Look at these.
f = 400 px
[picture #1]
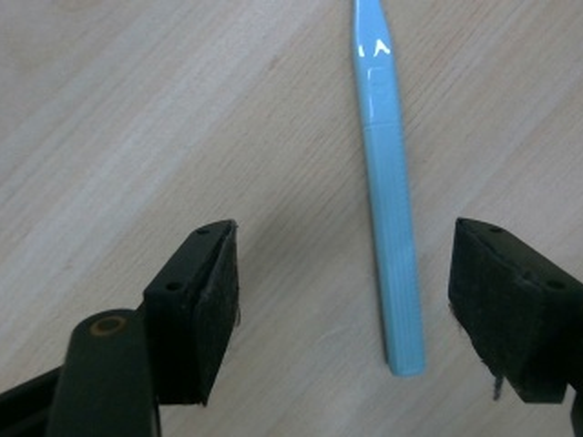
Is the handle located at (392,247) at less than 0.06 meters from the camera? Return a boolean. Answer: false
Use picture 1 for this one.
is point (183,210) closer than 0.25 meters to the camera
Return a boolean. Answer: true
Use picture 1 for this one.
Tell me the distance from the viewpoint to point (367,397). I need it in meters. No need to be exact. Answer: 0.14
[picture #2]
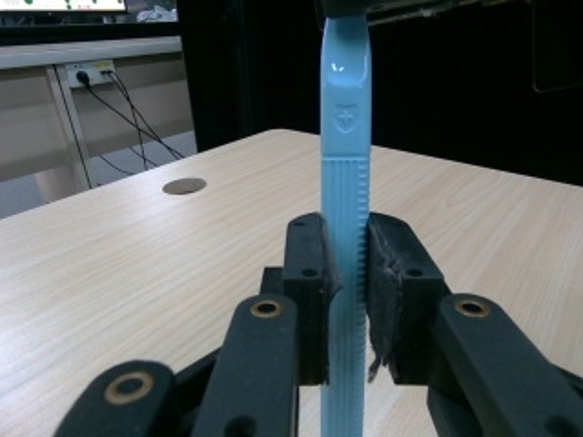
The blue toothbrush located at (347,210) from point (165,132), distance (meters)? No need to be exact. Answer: 1.83
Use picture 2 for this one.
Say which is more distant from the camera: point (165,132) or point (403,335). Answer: point (165,132)
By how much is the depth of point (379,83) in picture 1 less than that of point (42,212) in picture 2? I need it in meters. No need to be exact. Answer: 0.29
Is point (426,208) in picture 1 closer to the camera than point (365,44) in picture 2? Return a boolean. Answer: false
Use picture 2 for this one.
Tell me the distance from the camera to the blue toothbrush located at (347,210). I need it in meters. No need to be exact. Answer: 0.09
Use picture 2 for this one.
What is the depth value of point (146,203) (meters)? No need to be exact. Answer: 0.43
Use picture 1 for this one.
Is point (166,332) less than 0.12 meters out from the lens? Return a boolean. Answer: true
